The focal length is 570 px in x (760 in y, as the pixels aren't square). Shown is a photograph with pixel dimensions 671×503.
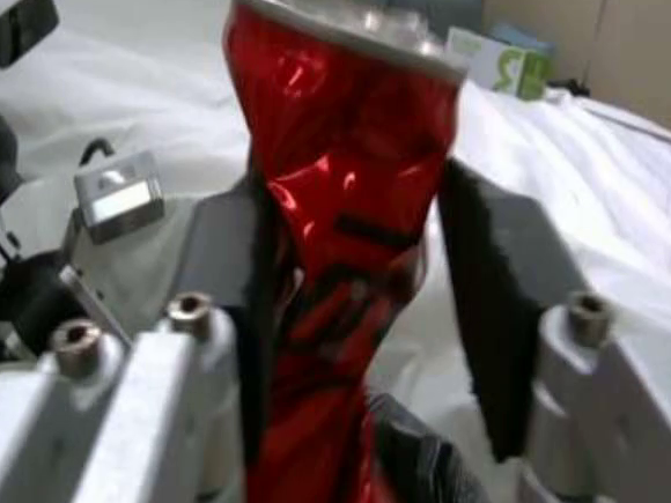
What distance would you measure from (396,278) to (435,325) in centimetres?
22.8

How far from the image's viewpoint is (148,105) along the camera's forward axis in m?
0.478

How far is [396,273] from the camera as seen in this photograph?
0.113 meters

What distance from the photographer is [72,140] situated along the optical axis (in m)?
0.453

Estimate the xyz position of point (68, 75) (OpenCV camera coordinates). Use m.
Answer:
(-0.246, -0.122, 0.502)

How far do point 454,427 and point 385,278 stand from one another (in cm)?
22.2

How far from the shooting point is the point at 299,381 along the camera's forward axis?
0.116m

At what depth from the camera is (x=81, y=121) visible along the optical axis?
45.5cm

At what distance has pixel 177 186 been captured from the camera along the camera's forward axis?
1.335 feet

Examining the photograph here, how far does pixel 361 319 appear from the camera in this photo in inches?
4.49

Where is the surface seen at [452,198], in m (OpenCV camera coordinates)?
(0.024, -0.008, 0.118)

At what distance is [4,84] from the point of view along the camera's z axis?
0.481 meters

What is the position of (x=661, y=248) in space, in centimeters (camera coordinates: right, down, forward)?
(26.0, -0.3, 46.1)

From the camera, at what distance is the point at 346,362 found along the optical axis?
11.8 cm
